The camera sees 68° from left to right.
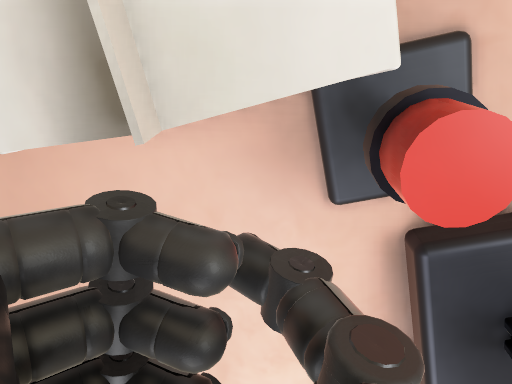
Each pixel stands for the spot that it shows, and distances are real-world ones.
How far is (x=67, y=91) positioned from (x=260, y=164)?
17.6cm

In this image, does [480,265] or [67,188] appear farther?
[67,188]

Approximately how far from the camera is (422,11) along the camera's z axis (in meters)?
0.23

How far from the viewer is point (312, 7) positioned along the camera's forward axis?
0.337 ft

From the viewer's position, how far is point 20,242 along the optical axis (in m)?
0.07

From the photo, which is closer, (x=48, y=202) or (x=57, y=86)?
(x=57, y=86)

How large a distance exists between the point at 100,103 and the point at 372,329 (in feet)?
0.29

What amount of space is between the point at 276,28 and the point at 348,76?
2.6 centimetres

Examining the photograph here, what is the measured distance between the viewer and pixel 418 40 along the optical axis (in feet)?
0.77

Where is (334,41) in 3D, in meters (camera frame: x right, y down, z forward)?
(0.022, -0.042, 0.107)

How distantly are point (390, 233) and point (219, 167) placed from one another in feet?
0.45

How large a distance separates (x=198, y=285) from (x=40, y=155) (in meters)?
0.25

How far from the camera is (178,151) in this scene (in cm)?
27.2

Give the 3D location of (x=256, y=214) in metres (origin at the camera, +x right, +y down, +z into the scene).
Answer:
(0.000, 0.017, 0.286)

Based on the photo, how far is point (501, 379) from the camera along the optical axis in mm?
292

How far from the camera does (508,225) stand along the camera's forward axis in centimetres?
25.9

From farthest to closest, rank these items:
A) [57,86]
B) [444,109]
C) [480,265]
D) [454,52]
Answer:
[480,265] > [454,52] > [444,109] > [57,86]

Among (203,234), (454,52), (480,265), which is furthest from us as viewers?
(480,265)

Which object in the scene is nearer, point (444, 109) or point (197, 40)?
point (197, 40)

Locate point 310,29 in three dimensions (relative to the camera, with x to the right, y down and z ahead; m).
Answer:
(0.015, -0.044, 0.104)

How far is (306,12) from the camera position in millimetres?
103

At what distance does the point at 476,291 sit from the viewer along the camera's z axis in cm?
26.6

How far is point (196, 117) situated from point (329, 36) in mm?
44
